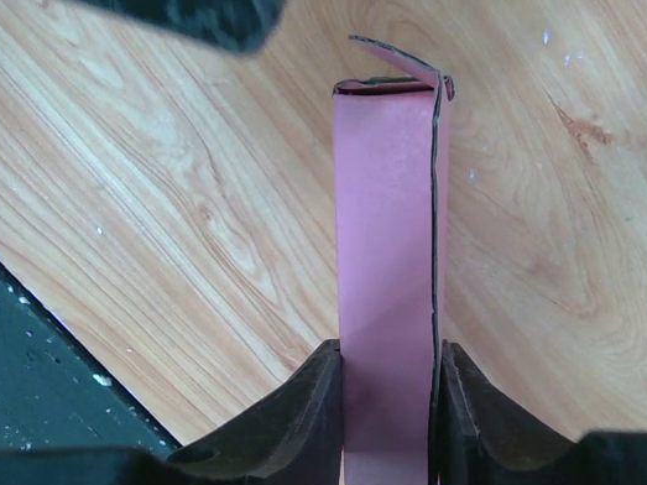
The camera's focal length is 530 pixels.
Find the depth of the slim pink card box at pixel (391, 110).
A) 0.238 m B) 0.110 m
Answer: B
Follow the gripper's pointing line: does it get within 0.035 m of the slim pink card box at pixel (391, 110)?
A) No B) Yes
Answer: A
